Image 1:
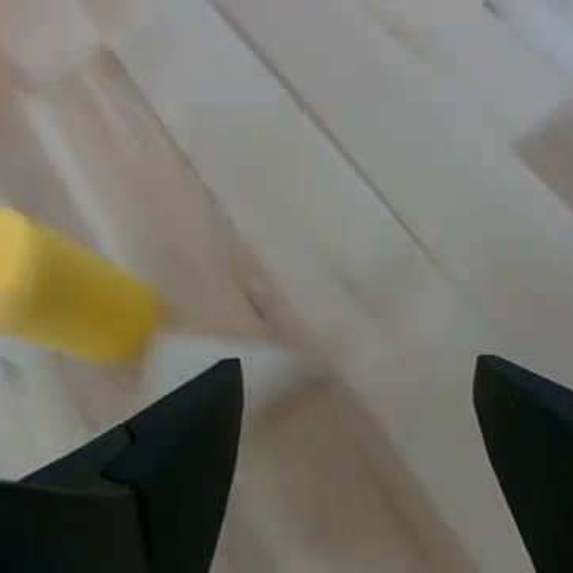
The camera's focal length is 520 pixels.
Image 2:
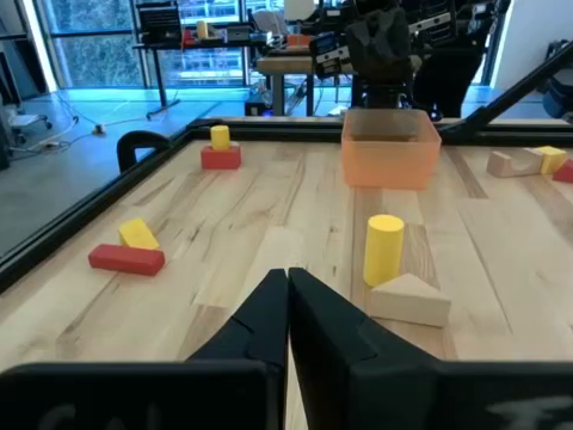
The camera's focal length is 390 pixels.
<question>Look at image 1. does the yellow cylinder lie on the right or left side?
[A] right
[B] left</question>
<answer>B</answer>
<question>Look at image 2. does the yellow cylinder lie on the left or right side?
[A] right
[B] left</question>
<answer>A</answer>
